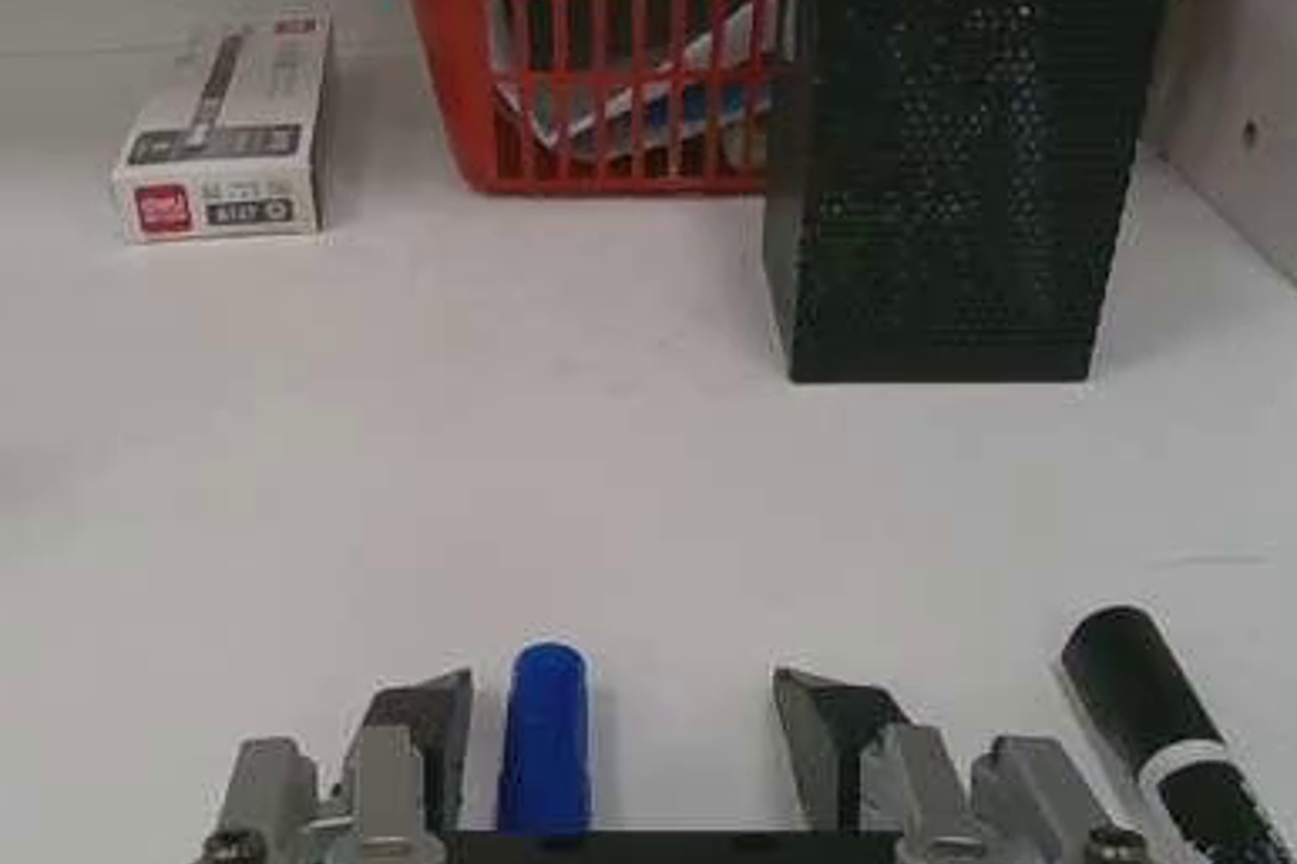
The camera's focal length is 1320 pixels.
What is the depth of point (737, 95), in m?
0.385
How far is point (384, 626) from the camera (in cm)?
24.6
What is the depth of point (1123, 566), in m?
0.257
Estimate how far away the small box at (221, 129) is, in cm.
40.6
